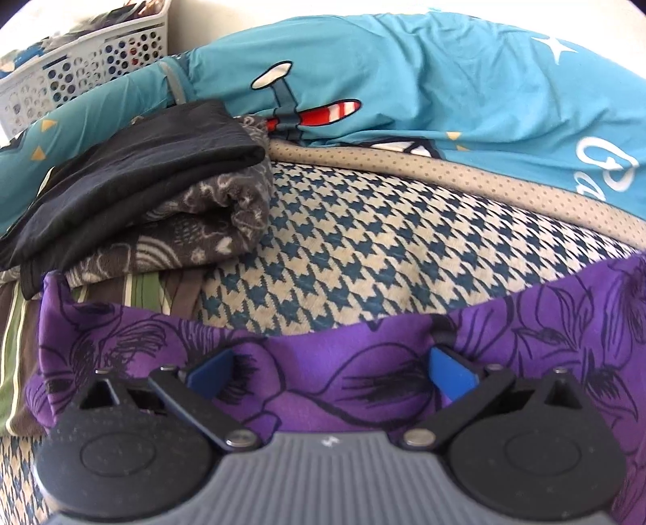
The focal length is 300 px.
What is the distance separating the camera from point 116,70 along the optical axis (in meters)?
0.324

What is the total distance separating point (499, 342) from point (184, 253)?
197 mm

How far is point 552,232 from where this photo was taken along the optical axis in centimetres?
20.3

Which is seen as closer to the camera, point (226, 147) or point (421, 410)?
point (421, 410)

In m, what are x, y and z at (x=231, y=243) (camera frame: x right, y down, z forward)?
(-0.066, -0.023, 0.194)

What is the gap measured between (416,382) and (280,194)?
207mm

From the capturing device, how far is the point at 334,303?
18.2 centimetres

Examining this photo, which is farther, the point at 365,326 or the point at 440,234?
the point at 440,234

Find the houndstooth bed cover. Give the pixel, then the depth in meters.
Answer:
(363, 250), 0.207 meters

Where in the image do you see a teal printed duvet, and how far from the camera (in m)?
(424,81), 0.241 m

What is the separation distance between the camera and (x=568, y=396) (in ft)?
0.215

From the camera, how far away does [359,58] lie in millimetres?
263

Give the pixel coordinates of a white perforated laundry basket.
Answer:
(81, 61)

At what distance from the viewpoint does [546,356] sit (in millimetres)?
122

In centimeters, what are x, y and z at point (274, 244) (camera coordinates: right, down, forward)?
(-4.2, -2.5, 22.2)

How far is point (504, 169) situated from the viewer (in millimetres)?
238

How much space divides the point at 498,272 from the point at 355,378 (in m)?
0.127

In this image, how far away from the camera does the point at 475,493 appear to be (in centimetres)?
4.2

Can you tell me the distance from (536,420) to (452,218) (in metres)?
0.193

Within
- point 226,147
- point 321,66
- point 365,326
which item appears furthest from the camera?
point 321,66
